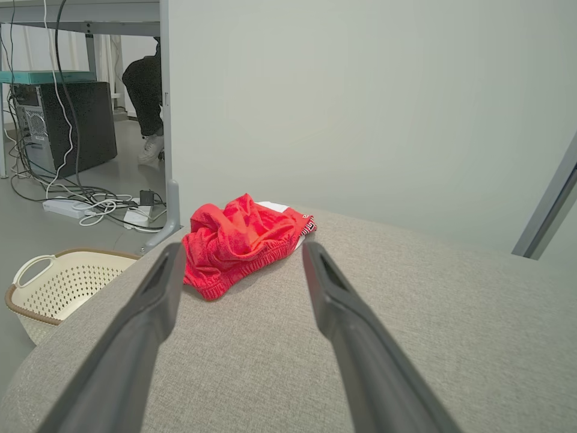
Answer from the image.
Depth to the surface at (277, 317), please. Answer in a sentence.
The depth of the surface at (277, 317) is 28 centimetres.
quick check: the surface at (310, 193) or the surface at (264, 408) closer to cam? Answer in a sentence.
Comparing the surface at (310, 193) with the surface at (264, 408), the nearer to the camera is the surface at (264, 408).
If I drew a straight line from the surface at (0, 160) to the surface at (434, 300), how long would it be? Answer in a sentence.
The straight-line distance between the surface at (0, 160) and the surface at (434, 300) is 200 centimetres.
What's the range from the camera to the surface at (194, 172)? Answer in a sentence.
From the lens, the surface at (194, 172) is about 92 centimetres away.
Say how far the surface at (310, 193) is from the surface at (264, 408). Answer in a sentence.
The vector from the surface at (310, 193) to the surface at (264, 408) has a length of 67 centimetres.
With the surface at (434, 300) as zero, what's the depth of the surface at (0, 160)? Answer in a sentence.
Depth-wise, the surface at (0, 160) exceeds the surface at (434, 300) by 102 centimetres.
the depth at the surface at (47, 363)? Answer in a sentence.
From the lens, the surface at (47, 363) is about 21 centimetres away.
